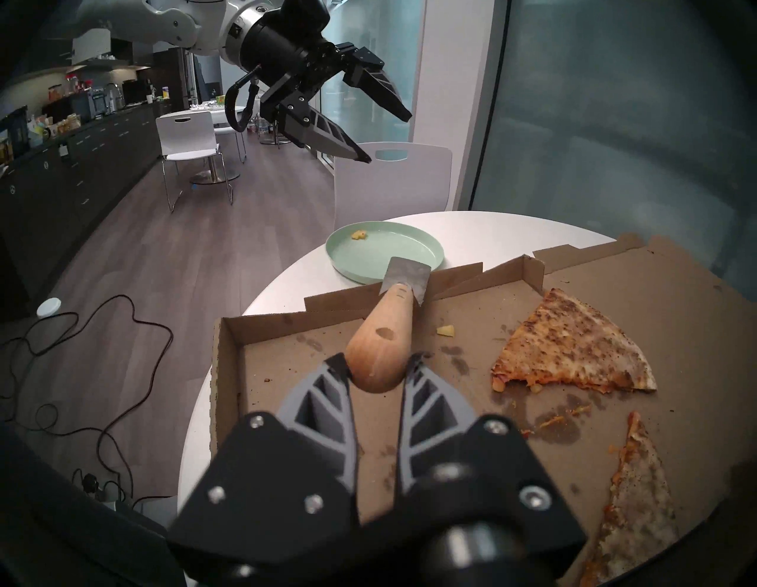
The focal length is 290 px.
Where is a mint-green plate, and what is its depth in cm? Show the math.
Location: (361, 259)
Endpoints: (331, 260), (434, 238)
Apparent size = √((434 - 331)² + (260 - 238)²) = 105 px
Real size ≈ 17.8 cm
Depth = focal length · real size / apparent size = 290 · 17.8 / 105 = 49.2 cm
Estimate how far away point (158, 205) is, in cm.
253.5
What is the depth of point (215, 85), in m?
4.38
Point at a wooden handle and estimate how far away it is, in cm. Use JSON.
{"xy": [377, 353], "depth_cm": 10.3}
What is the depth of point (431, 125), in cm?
131.9
